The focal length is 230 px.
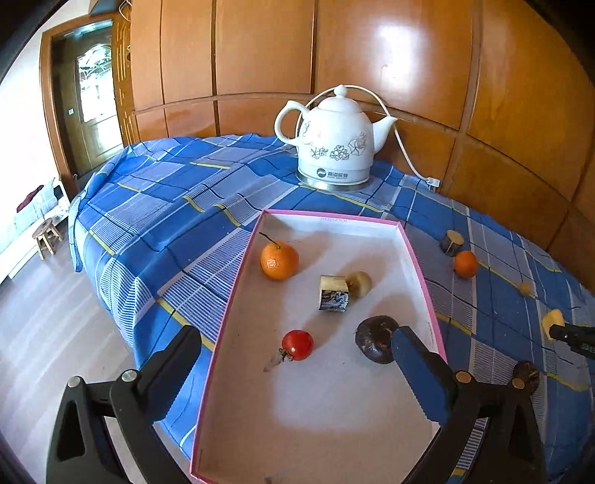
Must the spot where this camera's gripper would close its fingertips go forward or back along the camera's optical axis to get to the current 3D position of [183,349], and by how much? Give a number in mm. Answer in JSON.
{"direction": "back", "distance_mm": 46}

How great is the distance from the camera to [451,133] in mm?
372

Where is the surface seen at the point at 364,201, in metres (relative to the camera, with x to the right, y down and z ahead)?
(0.118, -0.101, 0.376)

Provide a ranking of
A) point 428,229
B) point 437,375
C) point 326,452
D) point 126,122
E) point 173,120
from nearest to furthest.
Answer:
point 437,375 < point 326,452 < point 428,229 < point 173,120 < point 126,122

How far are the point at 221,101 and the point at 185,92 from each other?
21.4cm

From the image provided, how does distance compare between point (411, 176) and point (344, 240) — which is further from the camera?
point (411, 176)

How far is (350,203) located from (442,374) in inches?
13.36

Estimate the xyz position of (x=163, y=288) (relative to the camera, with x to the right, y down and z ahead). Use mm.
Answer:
(-152, 33, 230)

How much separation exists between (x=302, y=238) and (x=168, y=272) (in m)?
0.174

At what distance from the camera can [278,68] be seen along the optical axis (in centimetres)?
46.8

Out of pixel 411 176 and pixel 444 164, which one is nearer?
pixel 444 164

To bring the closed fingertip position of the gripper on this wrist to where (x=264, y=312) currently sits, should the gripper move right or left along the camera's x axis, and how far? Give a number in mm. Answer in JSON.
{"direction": "left", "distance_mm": 30}

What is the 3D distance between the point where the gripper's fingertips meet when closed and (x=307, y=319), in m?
0.085

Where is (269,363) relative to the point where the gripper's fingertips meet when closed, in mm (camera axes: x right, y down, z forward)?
(-22, 52, 48)

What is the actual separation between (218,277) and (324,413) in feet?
0.582

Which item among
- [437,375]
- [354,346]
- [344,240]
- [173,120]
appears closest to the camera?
[437,375]

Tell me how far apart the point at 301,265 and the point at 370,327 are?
4.42 inches

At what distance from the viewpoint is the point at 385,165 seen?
0.507 metres

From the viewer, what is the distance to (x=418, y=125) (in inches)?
15.95

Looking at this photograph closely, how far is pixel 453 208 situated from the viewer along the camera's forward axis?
0.404 m

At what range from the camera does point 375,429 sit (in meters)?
0.136

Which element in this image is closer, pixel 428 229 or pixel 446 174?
pixel 428 229

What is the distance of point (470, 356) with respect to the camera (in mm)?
177

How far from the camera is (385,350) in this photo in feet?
0.532

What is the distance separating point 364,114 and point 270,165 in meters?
0.226

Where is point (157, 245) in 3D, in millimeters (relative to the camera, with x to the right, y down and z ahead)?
(-200, -21, 285)

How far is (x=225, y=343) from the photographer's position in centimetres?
17.6
